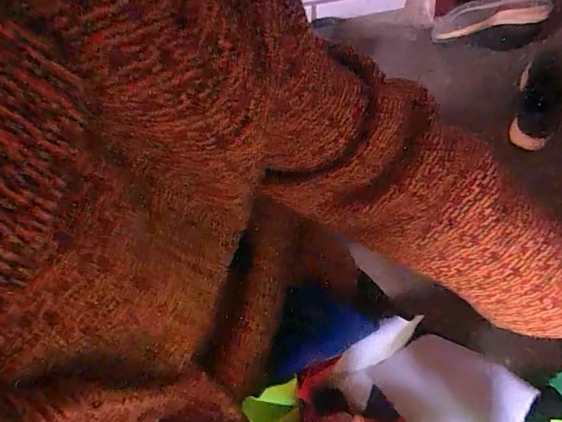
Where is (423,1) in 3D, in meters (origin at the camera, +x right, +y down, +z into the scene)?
(0.356, -0.518, 1.023)

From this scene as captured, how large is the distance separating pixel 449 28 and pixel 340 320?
3.008 ft

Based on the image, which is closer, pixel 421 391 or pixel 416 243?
pixel 416 243

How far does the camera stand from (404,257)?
33.1cm

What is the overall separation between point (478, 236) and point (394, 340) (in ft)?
0.485

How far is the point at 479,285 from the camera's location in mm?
314

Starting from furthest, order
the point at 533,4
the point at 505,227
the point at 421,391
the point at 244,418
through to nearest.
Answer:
the point at 533,4 > the point at 421,391 > the point at 244,418 > the point at 505,227

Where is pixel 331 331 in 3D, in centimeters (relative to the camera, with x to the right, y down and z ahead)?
(4.6, 10.8, 38.0)

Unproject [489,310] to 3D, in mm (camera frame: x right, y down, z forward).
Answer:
(168, 80, 337)

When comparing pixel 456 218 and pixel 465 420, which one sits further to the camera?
pixel 465 420

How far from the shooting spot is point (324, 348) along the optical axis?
0.376m

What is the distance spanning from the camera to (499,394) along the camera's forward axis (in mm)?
397

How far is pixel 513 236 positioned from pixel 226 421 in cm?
26.2

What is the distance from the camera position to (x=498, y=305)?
1.054 ft

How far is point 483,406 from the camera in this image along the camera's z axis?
394 mm

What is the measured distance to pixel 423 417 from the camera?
1.290ft

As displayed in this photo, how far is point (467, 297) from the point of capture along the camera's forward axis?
334 millimetres

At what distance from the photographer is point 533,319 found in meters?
0.314

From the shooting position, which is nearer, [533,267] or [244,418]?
[533,267]

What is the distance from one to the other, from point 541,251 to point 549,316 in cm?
5.4

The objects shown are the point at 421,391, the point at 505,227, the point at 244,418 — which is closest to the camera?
the point at 505,227

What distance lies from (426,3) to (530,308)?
0.938 m

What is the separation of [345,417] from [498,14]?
0.976 metres
